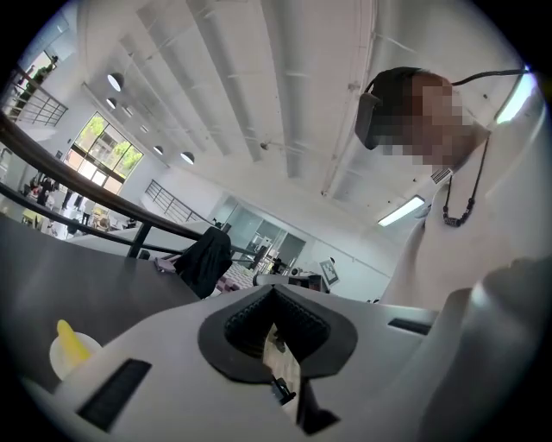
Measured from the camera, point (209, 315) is 60 millimeters away.
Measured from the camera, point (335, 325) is 55 millimeters away.
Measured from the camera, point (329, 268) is 274 millimeters away.
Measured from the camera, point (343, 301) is 74 millimeters away.
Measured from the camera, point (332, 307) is 69 millimeters away.
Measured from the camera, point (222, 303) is 73 millimeters away.
